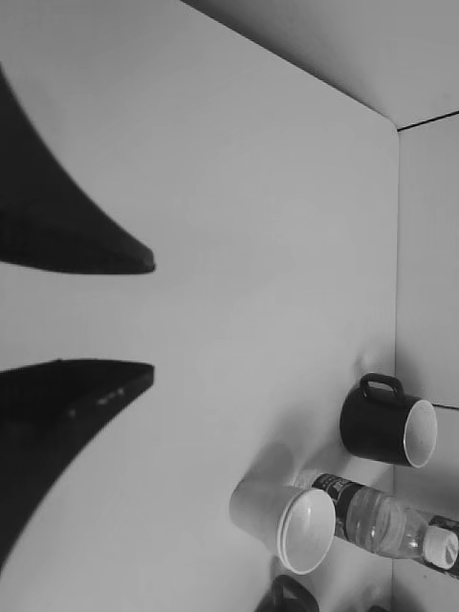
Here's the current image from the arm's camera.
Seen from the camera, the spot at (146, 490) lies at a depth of 0.399 m.
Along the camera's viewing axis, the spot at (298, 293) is 0.536 m out.
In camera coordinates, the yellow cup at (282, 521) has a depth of 0.416 m.
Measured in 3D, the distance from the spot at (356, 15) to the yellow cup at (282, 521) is 0.510 m.
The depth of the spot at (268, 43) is 0.560 m.
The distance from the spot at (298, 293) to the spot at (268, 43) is 0.298 m.
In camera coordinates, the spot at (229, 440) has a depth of 0.465 m.
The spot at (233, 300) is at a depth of 0.466 m.
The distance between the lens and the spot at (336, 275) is 0.584 m.
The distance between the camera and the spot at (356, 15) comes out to 0.501 m.
